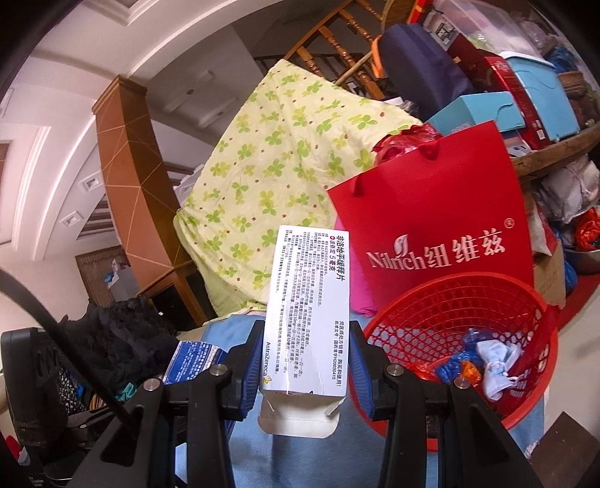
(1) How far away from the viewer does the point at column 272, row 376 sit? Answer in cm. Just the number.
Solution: 9.3
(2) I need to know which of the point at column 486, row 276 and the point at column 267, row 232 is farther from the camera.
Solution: point at column 267, row 232
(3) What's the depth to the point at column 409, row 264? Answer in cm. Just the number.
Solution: 34.1
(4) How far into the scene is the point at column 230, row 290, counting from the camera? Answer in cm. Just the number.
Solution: 133.5
